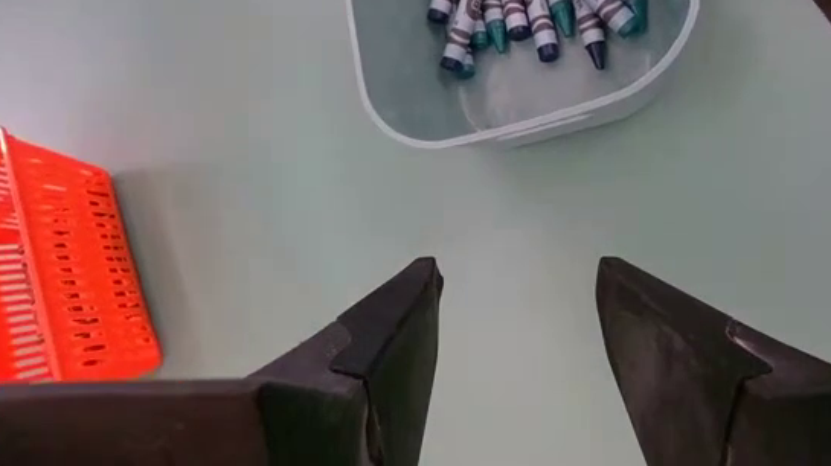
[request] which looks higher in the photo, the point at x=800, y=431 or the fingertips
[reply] the fingertips
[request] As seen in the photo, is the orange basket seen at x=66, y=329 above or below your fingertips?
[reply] below
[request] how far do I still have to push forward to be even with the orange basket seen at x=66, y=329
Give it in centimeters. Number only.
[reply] 9.5
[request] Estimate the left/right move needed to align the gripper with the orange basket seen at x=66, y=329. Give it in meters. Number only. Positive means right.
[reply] -0.199
